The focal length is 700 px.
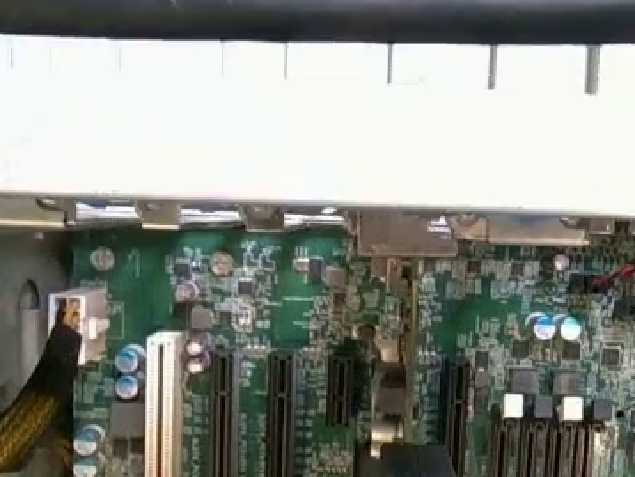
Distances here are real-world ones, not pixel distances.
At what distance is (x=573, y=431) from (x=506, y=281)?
5.9 centimetres

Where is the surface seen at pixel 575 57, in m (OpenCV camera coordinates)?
(0.098, -0.068, 0.263)

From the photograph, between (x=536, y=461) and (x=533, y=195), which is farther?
(x=536, y=461)

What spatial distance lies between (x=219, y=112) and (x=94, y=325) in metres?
0.16

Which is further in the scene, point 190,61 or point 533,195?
point 190,61

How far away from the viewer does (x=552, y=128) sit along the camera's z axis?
0.09 metres

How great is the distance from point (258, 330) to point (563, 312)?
0.11 meters

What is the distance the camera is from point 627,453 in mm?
244

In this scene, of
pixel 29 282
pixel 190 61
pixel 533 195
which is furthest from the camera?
pixel 190 61

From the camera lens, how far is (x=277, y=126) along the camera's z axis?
0.09 m

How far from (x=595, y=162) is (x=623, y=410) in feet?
0.60

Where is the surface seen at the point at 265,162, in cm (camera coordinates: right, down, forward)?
(-0.7, -1.0, 9.5)

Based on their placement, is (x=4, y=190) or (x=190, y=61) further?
(x=190, y=61)

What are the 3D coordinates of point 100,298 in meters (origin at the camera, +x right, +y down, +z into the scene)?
(-0.074, 0.021, 0.243)

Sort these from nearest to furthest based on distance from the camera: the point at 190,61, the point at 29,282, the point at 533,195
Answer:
the point at 533,195 < the point at 29,282 < the point at 190,61

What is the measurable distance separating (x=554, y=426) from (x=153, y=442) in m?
0.14

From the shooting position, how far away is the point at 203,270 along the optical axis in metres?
0.25

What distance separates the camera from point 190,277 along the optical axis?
9.83 inches

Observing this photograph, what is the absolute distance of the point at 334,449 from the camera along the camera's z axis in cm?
24.9

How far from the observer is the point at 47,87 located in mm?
95

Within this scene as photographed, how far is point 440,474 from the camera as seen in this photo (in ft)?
0.44

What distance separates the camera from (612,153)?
0.308ft

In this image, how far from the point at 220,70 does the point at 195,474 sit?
14.8cm
